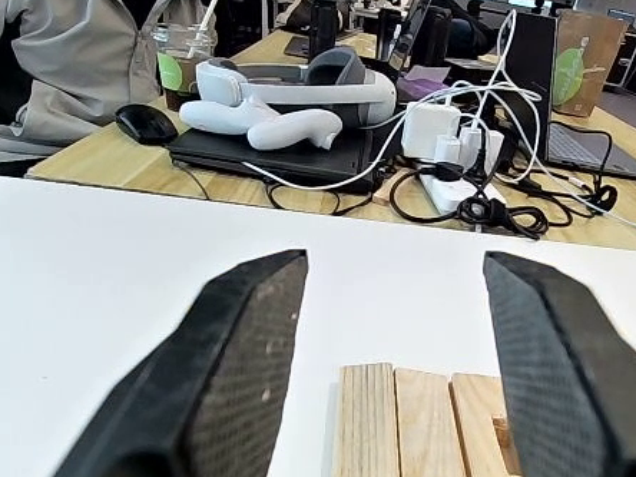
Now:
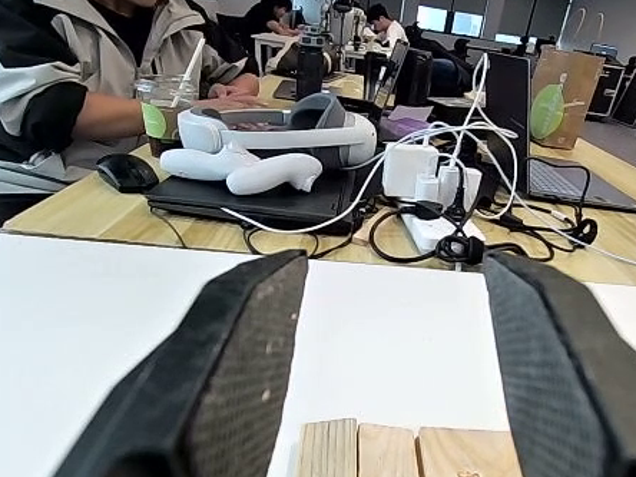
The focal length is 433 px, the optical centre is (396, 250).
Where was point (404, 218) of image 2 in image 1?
[424, 179]
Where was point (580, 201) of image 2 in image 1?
[599, 169]
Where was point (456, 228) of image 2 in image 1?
[477, 190]
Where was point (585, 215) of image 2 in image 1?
[604, 182]
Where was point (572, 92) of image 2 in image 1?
[592, 57]
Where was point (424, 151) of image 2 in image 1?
[447, 111]
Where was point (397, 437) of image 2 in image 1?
[432, 381]
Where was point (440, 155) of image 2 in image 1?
[463, 115]
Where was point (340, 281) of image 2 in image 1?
[360, 238]
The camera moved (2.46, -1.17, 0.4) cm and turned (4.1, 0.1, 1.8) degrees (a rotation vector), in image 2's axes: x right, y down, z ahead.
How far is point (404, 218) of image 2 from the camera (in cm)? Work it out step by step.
Same point in image 1: (424, 179)
Lens distortion: small
Corrected for the turn = (424, 179) rotated by (-4.1, -0.1, -1.8) degrees = (421, 210)
Parallax in x = 421 - 404 = 17 px
Pixels from centre = 421 - 396 = 25 px
Depth = (focal length * move right - pixels from centre * move ahead) / parallax = (433 * 2.46 - 25 * 0.4) / 17 = (1065.18 - 10) / 17 = 1055.18 / 17 = 62.1 cm
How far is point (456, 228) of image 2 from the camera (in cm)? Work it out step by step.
Same point in image 1: (477, 190)
Lens distortion: small
Corrected for the turn = (477, 190) rotated by (-4.1, -0.1, -1.8) degrees = (474, 219)
Parallax in x = 474 - 456 = 18 px
Pixels from centre = 474 - 396 = 78 px
Depth = (focal length * move right - pixels from centre * move ahead) / parallax = (433 * 2.46 - 78 * 0.4) / 18 = (1065.18 - 31.2) / 18 = 1033.98 / 18 = 57.4 cm
